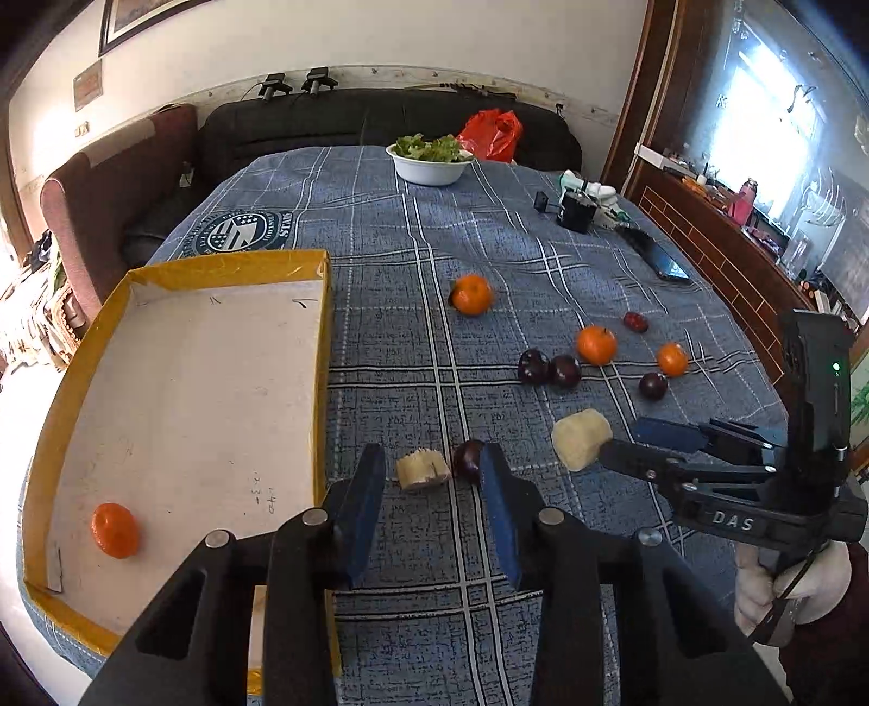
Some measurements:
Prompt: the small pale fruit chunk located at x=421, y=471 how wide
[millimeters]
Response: ~29 millimeters

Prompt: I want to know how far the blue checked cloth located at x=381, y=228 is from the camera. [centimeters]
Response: ~37.3 centimeters

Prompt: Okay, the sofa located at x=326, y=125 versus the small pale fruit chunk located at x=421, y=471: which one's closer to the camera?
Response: the small pale fruit chunk

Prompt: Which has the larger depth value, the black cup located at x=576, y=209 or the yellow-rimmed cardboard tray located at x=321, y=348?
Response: the black cup

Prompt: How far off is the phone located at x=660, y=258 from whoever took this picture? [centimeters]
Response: ~44.0 centimeters

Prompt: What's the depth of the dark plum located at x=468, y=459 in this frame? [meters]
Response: ~0.191 meters

